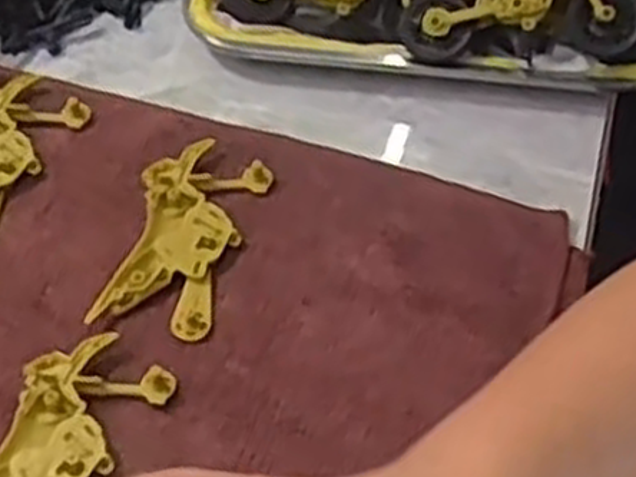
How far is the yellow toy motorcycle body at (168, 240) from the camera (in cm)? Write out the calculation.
Edge pixels: (198, 140), (122, 316)
Actual span: about 8.5 cm
Span in the image = sqrt((198 - 122)^2 + (316 - 140)^2) = 192 px
Focal length: about 1100 px
Distance from the camera = focal length * actual span / span in the image = 1100 * 8.5 / 192 = 48.7 cm
